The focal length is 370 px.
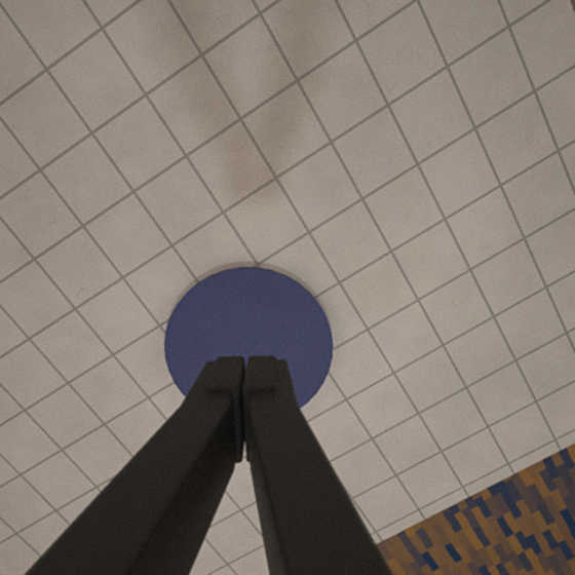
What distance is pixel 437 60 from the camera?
16.1 cm

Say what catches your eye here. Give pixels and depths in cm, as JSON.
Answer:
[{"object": "coaster", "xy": [250, 328], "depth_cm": 18.5}]

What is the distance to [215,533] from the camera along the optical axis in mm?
222

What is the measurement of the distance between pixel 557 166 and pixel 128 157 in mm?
201

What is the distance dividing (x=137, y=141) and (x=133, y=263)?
5.7cm

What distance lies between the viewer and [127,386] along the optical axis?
0.196 meters

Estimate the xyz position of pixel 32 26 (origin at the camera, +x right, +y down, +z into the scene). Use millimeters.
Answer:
(-107, -109, 153)

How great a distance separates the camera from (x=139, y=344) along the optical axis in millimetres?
190

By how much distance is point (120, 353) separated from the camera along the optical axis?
0.191 meters

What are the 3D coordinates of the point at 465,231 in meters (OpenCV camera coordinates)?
(0.088, -0.028, 0.181)

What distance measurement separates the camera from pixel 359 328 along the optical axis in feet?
0.629

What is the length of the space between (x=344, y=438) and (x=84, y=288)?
16.1 cm

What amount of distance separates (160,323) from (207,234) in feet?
0.173

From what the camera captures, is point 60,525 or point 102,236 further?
point 60,525

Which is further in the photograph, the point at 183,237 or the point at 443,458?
the point at 443,458

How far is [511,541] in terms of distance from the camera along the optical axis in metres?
1.288

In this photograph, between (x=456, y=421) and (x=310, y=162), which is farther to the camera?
(x=456, y=421)

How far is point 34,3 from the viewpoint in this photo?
0.151 meters
